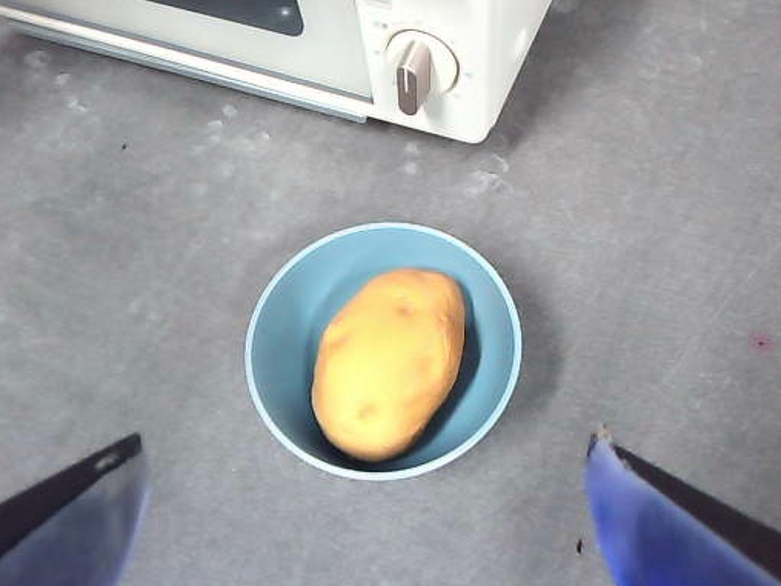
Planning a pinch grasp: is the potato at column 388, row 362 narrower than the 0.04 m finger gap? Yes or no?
No.
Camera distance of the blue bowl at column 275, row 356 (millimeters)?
326 mm.
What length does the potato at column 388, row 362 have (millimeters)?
91 mm.
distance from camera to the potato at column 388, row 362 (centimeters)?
29.5 cm.
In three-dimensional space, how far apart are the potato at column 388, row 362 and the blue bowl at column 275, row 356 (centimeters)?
6.0 cm.
